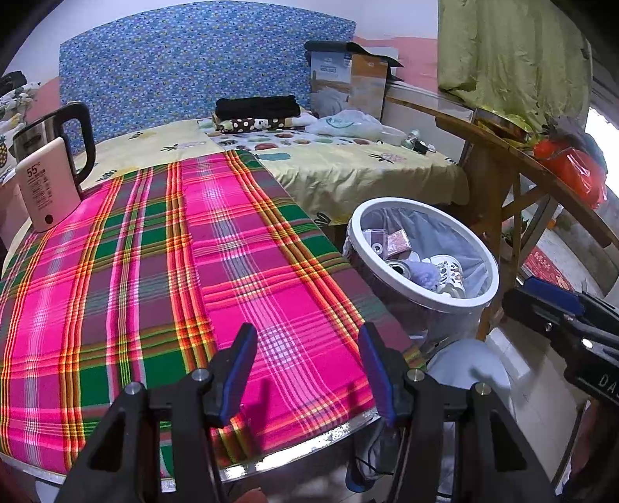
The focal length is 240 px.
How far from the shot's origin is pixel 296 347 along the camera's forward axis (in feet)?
0.59

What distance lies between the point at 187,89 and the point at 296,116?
69.0 centimetres

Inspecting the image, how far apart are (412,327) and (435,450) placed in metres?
0.24

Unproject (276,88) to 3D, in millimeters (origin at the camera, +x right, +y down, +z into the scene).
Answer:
(-207, -1058, 1290)

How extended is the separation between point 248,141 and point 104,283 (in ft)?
2.73

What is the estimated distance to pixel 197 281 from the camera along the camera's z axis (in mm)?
219

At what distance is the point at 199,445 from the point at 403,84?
65.74 inches

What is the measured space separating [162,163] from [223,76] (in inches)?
33.79

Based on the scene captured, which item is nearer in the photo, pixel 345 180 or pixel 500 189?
pixel 500 189

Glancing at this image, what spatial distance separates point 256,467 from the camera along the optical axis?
0.10 m

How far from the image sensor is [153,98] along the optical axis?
0.96 metres

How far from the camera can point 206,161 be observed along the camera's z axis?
46.0cm

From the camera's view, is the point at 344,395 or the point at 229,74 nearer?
the point at 344,395

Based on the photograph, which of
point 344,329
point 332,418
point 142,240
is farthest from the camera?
point 142,240

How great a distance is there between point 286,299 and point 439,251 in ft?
1.07

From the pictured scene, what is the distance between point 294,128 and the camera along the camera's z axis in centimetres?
114.3

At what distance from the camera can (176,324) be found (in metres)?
0.18

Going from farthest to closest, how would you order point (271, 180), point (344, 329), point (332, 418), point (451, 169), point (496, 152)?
1. point (451, 169)
2. point (496, 152)
3. point (271, 180)
4. point (344, 329)
5. point (332, 418)

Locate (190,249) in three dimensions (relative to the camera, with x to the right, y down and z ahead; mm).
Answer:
(-137, -4, 254)

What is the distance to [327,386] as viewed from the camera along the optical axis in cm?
15.6

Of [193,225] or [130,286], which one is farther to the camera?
[193,225]

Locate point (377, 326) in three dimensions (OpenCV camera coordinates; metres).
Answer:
(0.062, 0.066, 0.203)

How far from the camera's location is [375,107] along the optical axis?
125.8cm
